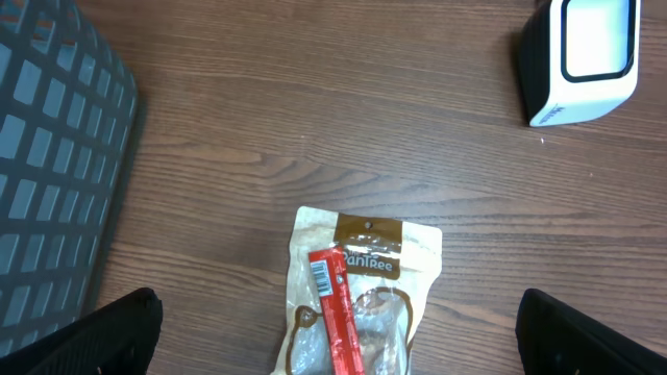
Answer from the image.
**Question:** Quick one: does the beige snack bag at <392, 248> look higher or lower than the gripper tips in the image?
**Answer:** higher

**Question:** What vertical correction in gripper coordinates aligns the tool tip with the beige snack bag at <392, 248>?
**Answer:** 135mm down

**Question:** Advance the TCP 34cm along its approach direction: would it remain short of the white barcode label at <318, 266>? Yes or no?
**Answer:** no

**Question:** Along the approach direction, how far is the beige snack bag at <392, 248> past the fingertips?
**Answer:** 214mm

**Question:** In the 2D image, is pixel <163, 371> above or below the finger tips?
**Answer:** below

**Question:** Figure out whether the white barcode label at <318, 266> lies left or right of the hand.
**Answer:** left

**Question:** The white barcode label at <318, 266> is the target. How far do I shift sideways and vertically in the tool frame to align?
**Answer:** 15mm left, then 139mm down

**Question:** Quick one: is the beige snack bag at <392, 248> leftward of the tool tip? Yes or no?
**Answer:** no

